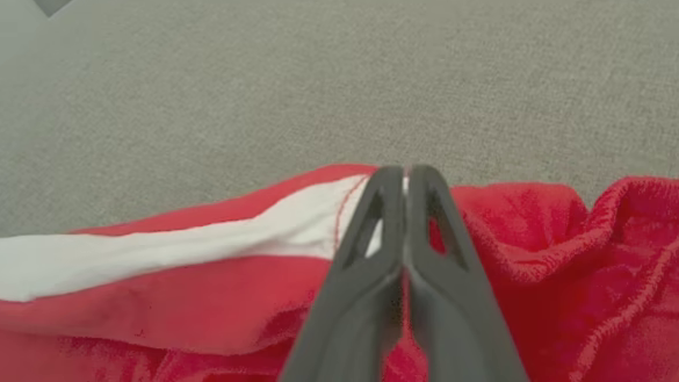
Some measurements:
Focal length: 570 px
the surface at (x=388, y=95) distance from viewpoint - 30.4 centimetres
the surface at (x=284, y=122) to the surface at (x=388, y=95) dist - 5.9 centimetres
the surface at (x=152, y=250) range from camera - 20.2 centimetres
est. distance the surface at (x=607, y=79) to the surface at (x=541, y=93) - 3.3 centimetres
